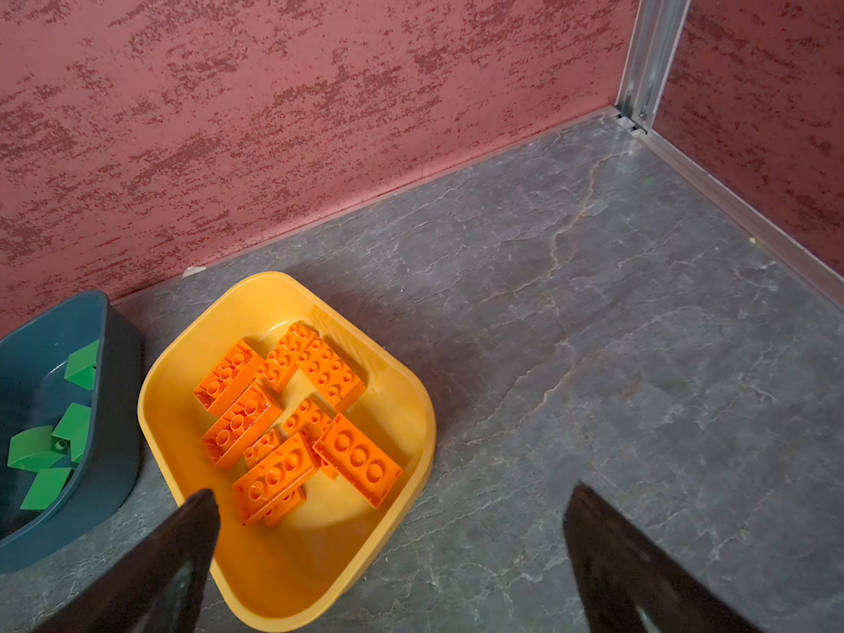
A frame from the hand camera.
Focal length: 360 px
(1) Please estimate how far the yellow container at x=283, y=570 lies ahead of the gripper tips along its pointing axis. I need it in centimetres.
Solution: I'd say 8.3 centimetres.
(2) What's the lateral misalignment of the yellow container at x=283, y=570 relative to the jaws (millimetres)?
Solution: 71 millimetres left, approximately.
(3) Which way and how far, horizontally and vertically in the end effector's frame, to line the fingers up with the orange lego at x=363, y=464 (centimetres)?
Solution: The sideways and vertical offset from the gripper's axis to the orange lego at x=363, y=464 is 1.5 centimetres left and 12.9 centimetres down.
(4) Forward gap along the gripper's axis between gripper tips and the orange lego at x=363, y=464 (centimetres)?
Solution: About 12.5 centimetres.
